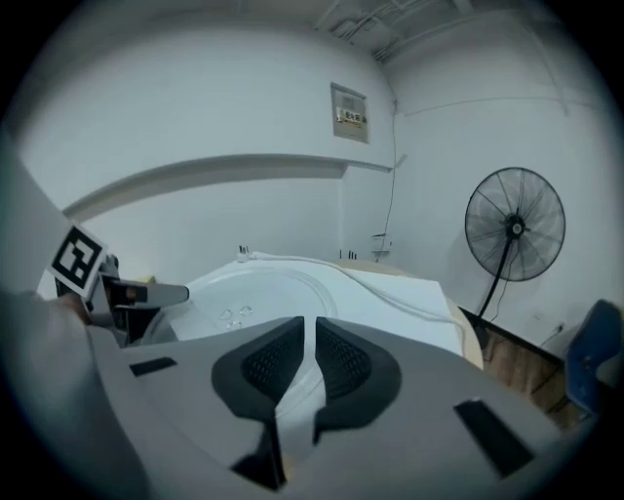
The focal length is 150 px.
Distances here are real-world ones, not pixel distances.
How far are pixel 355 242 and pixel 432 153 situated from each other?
3.977 ft

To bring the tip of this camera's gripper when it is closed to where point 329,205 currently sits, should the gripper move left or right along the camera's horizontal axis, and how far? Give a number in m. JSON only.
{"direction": "right", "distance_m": 0.167}

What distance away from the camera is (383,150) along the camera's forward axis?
1.327 m

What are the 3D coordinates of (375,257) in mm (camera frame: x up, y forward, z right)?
(-135, 1696, 768)

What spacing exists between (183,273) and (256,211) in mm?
781

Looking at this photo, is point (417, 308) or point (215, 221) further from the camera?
point (215, 221)

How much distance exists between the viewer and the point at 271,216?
1.162 m

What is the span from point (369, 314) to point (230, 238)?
1.146 meters

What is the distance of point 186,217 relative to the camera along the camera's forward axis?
0.863m

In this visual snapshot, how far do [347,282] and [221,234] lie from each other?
109.3 centimetres

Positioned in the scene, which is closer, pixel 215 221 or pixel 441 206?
pixel 215 221

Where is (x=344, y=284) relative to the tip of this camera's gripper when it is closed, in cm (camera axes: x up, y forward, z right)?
(-1.0, 12.6, 6.0)

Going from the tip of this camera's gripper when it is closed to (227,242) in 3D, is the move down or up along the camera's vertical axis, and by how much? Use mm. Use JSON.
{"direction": "up", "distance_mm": 80}

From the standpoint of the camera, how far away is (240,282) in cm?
25.7

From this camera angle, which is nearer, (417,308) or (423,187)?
(417,308)

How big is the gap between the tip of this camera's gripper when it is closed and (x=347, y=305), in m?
0.101

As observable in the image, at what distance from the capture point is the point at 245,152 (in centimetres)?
82.3

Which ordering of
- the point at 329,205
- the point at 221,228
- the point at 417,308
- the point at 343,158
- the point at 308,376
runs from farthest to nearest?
the point at 329,205 > the point at 343,158 > the point at 221,228 > the point at 417,308 > the point at 308,376

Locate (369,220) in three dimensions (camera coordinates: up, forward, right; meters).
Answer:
(0.281, 1.516, 0.611)

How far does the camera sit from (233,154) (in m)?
0.795

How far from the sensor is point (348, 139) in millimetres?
1134

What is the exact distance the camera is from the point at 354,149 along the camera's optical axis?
3.883 ft

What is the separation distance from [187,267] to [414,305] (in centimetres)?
135.7

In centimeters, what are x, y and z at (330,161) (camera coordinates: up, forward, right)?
(76.2, 121.5, 15.9)

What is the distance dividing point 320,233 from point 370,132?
117.0 cm

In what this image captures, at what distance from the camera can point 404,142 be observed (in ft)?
4.130

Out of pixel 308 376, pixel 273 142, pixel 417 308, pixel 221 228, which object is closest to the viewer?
pixel 308 376
